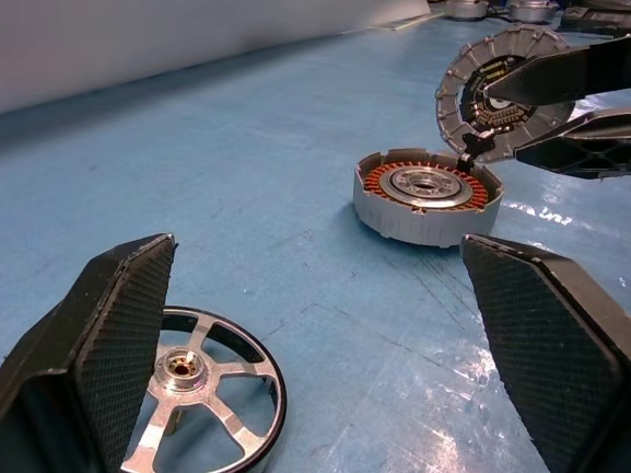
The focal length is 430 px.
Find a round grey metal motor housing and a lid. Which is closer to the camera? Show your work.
Round grey metal motor housing: pixel (420, 209), depth ≈ 25.5 cm
Lid: pixel (464, 111), depth ≈ 30.3 cm
Depths: 25.5 < 30.3
Closer to the camera: round grey metal motor housing
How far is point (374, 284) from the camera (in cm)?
24.3
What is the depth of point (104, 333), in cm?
6.8
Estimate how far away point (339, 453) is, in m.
0.16
